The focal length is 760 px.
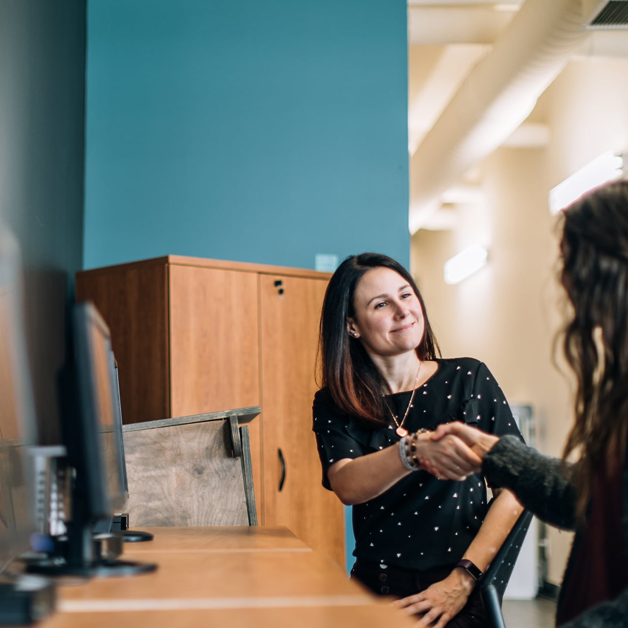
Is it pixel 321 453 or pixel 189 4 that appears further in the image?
pixel 189 4

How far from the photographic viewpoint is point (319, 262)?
3769 mm

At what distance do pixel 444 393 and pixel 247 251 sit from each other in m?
1.89

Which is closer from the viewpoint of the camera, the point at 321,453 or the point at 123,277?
the point at 321,453

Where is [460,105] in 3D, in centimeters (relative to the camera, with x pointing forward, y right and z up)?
(490, 95, 135)

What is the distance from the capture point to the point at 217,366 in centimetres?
313

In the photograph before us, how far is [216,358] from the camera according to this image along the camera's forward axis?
313cm

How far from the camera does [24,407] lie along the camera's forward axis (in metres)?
1.31

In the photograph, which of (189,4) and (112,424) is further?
(189,4)

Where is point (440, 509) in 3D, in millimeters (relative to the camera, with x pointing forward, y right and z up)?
(1895, 316, -488)

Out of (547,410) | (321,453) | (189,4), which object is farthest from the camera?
(547,410)

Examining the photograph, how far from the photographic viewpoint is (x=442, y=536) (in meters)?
1.87

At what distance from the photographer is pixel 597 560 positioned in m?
1.05

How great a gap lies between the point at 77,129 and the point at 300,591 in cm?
285

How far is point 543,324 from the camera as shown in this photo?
20.1 ft

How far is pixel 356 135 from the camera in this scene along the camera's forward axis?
3.89 m

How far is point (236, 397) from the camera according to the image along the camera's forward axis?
3170 mm

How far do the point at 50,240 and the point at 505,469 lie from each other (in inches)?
79.5

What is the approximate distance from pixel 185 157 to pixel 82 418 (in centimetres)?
281

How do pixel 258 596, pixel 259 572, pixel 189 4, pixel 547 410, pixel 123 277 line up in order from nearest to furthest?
pixel 258 596 < pixel 259 572 < pixel 123 277 < pixel 189 4 < pixel 547 410

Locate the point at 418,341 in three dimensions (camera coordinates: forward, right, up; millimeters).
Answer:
(2085, 286, -76)

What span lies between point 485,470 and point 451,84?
5.31 meters

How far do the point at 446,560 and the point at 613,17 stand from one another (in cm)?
283
